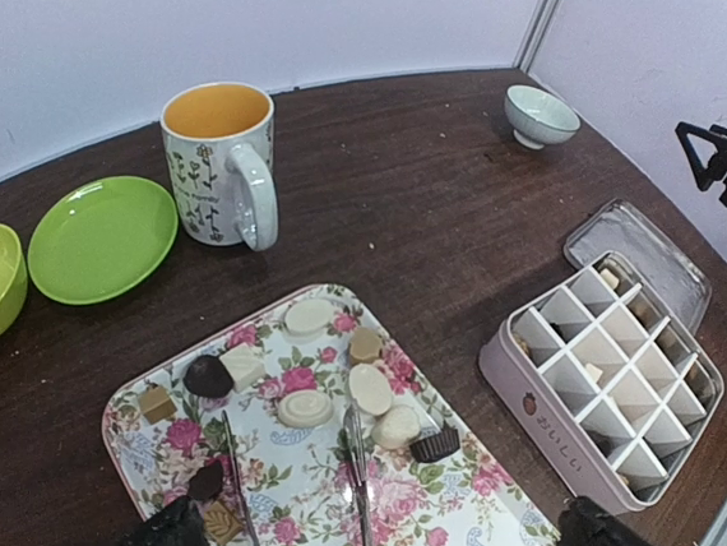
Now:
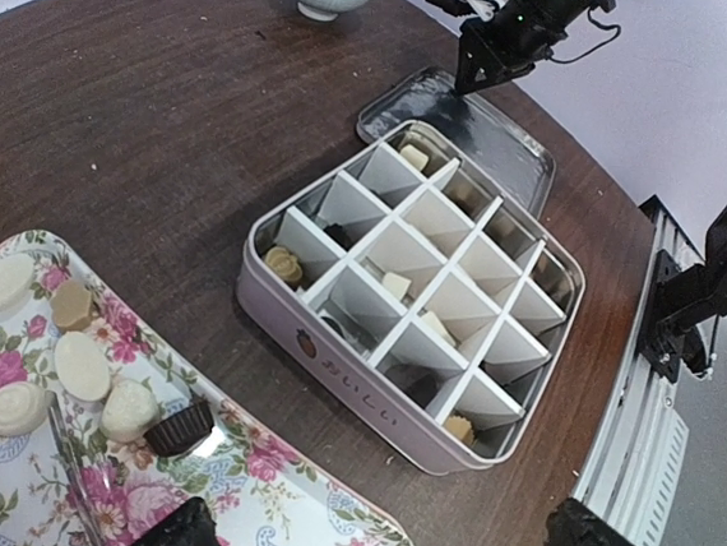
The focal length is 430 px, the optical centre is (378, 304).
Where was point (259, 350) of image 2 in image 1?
[490, 405]
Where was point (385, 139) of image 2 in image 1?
[592, 264]
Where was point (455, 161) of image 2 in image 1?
[639, 285]
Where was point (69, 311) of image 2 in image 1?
[364, 349]
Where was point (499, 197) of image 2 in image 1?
[667, 316]
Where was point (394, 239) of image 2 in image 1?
[595, 340]
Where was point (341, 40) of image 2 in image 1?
[549, 168]
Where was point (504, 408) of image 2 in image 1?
[654, 471]
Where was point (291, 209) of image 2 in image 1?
[531, 309]
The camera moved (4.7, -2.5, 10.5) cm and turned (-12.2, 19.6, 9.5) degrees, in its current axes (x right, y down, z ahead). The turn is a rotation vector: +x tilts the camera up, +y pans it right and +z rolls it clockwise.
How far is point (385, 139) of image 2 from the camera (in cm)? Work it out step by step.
Match in image 1: (592, 264)
Lens distortion: too large to triangulate
Depth ~ 28.4 cm
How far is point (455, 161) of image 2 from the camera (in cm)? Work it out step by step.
Match in image 1: (639, 285)
Lens distortion: too large to triangulate
Depth ~ 30.5 cm
